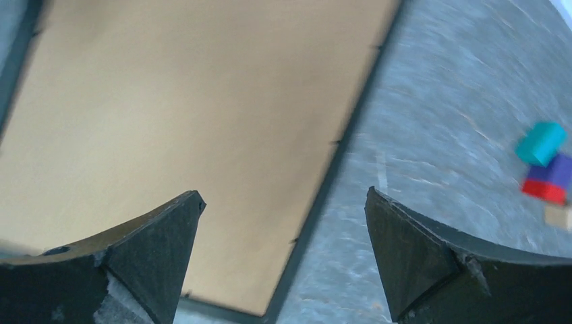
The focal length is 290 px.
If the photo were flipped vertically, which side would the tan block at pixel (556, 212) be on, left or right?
right
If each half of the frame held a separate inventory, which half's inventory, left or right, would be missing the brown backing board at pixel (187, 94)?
right
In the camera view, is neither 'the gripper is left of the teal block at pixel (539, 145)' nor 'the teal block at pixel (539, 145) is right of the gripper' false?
yes
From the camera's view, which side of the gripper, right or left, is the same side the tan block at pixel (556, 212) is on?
right
